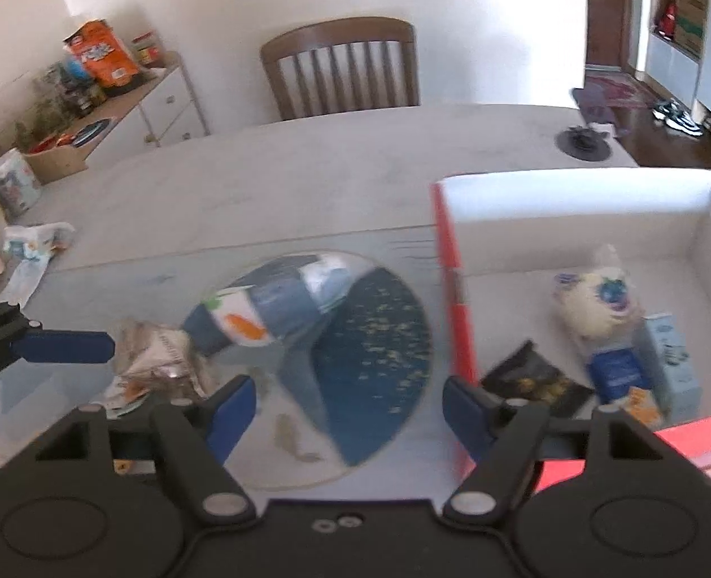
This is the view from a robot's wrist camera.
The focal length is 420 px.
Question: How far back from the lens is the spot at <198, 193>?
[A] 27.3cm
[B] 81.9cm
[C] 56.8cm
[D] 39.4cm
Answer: [C] 56.8cm

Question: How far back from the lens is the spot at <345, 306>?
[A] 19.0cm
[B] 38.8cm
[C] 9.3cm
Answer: [B] 38.8cm

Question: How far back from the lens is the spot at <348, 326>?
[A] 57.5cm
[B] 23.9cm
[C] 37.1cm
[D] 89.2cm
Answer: [C] 37.1cm

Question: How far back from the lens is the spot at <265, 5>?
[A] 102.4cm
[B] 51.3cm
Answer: [A] 102.4cm

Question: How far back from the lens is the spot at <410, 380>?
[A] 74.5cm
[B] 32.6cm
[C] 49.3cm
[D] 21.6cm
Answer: [B] 32.6cm

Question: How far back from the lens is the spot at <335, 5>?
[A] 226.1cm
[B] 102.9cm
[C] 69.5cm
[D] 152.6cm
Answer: [B] 102.9cm

